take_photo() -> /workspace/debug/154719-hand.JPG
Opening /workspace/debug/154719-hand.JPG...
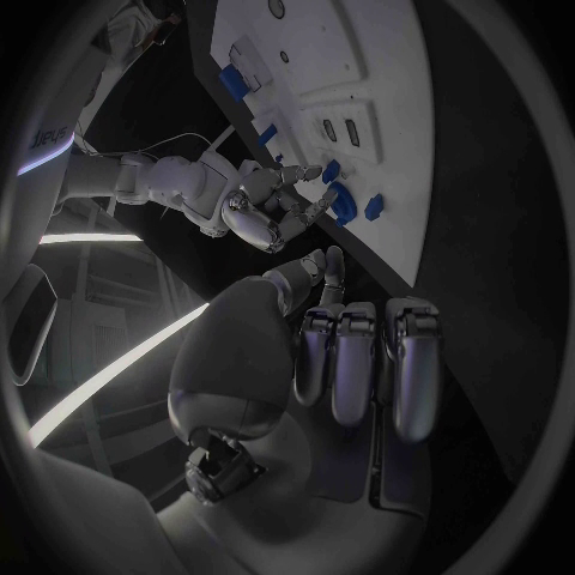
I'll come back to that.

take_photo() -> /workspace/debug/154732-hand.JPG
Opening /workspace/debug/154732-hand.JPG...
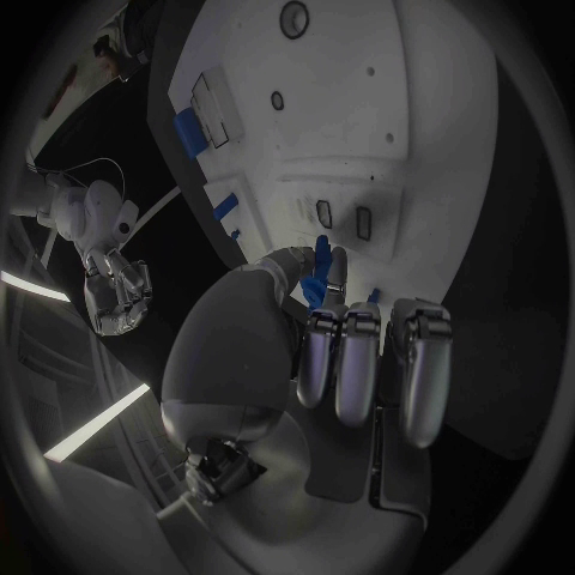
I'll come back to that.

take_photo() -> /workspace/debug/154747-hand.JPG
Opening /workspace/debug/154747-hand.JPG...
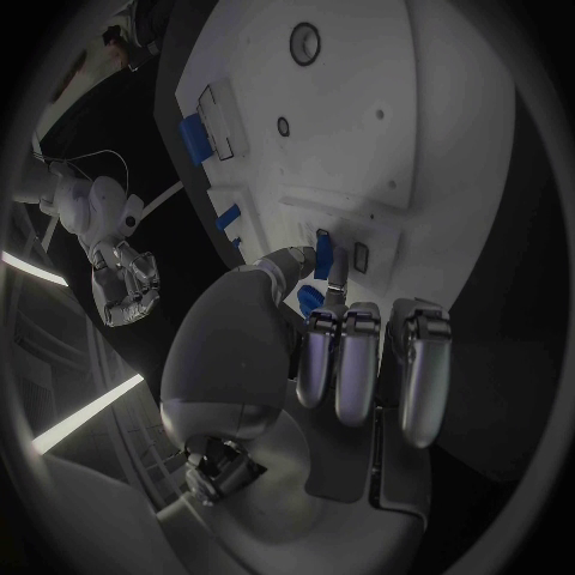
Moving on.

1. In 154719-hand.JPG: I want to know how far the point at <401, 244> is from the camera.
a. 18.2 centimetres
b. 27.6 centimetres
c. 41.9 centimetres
a. 18.2 centimetres
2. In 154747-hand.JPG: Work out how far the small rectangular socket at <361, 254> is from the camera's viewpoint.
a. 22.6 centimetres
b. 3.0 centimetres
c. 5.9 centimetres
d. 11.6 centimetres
d. 11.6 centimetres
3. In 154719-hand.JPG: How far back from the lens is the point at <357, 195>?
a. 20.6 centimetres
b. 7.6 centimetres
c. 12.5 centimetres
a. 20.6 centimetres
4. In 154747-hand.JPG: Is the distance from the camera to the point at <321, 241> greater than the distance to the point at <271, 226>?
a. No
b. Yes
a. No
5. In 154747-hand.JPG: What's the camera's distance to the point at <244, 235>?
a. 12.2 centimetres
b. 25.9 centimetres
b. 25.9 centimetres
